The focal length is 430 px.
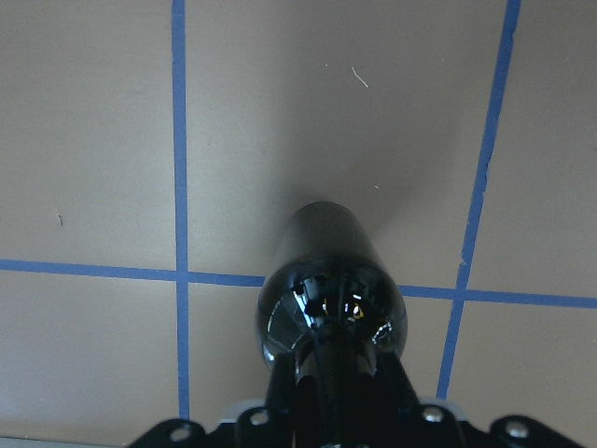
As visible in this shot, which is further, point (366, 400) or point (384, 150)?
point (384, 150)

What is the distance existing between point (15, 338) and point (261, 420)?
389mm

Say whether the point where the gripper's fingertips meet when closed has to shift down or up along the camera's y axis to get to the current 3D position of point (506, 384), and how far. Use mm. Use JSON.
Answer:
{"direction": "down", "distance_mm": 90}

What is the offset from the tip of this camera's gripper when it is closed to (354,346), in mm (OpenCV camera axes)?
(9, -9, 11)

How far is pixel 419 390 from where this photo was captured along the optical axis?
402 millimetres

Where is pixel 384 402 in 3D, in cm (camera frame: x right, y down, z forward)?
(2.6, 5.7, 13.6)

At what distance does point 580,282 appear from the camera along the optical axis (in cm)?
36.6

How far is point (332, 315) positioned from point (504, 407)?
307mm

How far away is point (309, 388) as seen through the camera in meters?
0.145

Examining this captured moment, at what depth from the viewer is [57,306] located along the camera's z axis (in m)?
0.388

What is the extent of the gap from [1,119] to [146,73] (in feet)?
0.413

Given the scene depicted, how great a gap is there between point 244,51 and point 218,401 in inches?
12.36

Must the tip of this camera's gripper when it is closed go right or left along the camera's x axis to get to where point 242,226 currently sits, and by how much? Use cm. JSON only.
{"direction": "left", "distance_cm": 6.2}

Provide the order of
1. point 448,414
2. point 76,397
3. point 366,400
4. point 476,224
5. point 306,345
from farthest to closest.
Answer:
point 76,397
point 476,224
point 306,345
point 366,400
point 448,414

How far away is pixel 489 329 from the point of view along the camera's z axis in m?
0.381

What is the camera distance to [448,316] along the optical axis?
37.9 cm

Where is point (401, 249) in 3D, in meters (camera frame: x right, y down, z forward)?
(0.083, 0.022, 0.363)

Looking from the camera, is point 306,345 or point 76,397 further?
point 76,397

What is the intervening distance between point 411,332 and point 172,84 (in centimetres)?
28.9

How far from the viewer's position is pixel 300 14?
31.4 cm

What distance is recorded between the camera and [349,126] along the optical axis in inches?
13.20

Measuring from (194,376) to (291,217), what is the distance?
18.2 centimetres

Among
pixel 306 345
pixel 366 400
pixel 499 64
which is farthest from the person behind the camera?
pixel 499 64

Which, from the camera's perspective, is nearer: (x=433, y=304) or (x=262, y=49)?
(x=262, y=49)

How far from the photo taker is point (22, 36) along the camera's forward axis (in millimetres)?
324

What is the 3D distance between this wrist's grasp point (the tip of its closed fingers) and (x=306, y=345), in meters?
0.023

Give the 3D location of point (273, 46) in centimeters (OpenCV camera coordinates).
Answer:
(-2.1, -13.1, 32.0)
